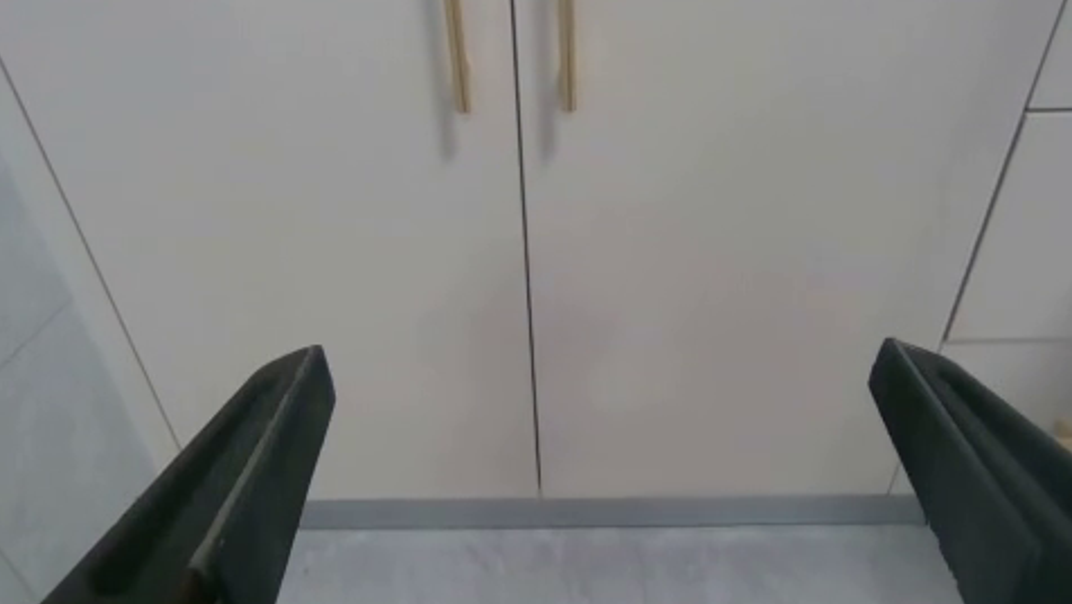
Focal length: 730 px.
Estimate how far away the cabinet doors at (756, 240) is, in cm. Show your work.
True size ~ 41.0 cm
Endpoints: (530, 240), (971, 240)
Apparent size = 971 - 530 = 441 px
Distance from the camera = focal length * true size / apparent size = 730 * 41.0 / 441 = 67.9 cm
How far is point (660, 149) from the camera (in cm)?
61.2
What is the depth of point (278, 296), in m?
0.70
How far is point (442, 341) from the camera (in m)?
0.73
